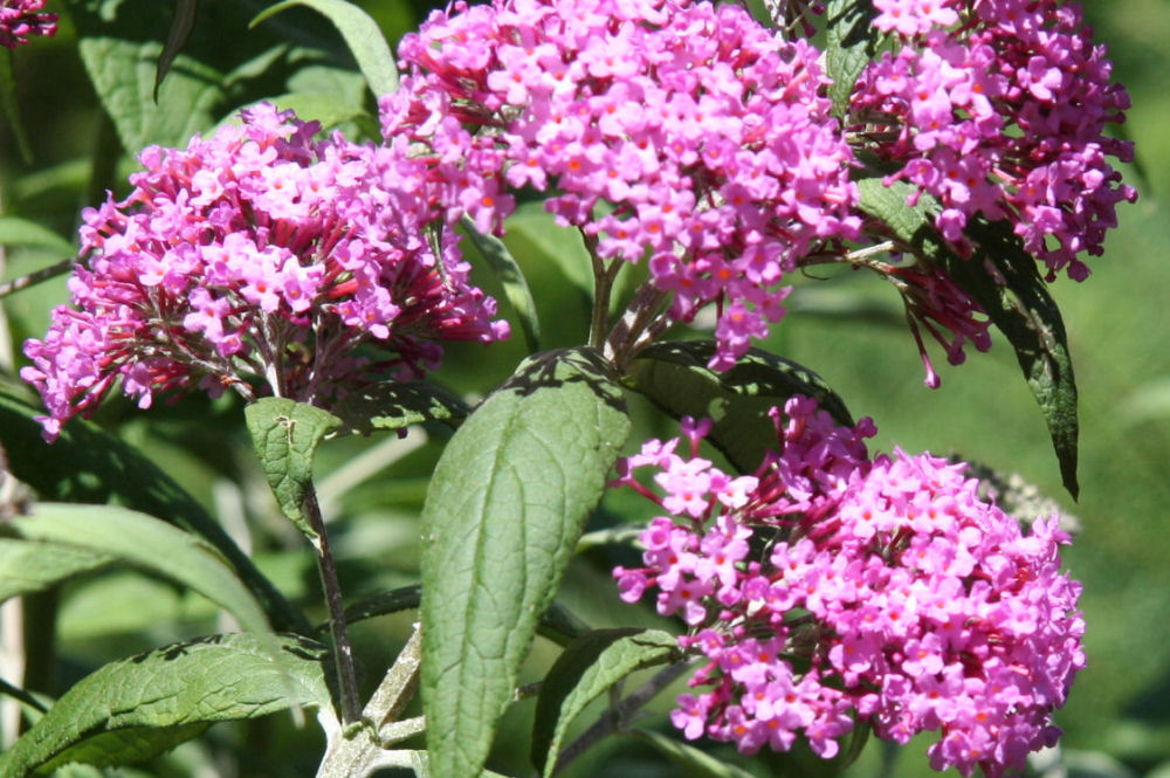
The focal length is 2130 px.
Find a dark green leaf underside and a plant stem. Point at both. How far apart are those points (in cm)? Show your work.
Dark green leaf underside: pixel (730, 394), depth ≈ 43.6 cm
Plant stem: pixel (335, 612), depth ≈ 40.9 cm
Offset across the image ≈ 8.8 cm
Depth offset = 43.6 − 40.9 = 2.7 cm
Distance = √(offset across the image² + depth offset²) = √(8.8² + 2.7²) = 9.2 cm
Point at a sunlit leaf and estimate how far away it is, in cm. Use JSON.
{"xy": [288, 449], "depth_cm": 38.3}
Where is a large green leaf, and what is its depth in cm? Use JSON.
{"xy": [1000, 302], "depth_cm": 40.6}
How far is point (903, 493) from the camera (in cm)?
40.6
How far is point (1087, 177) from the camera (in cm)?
40.0
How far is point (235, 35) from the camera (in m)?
0.539
